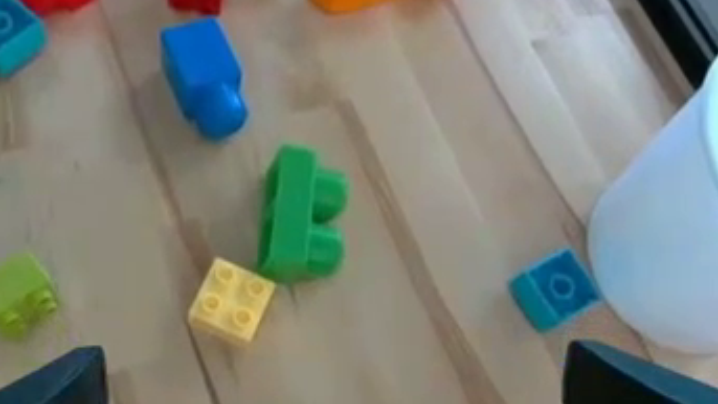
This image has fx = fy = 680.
the surface at (38,15)–the surface at (258,118) distance = 14 cm
camera-nearest of the surface at (86,289) and the surface at (258,118) = The surface at (86,289)
measured distance the surface at (86,289) to the surface at (696,118) = 29 cm
the surface at (7,105) depth value = 35 cm
the surface at (7,105) to the surface at (576,333) dist = 33 cm
the surface at (38,15) depth estimate = 38 cm
distance camera to the surface at (24,164) = 34 cm
sensor-to-surface at (696,118) distance = 31 cm
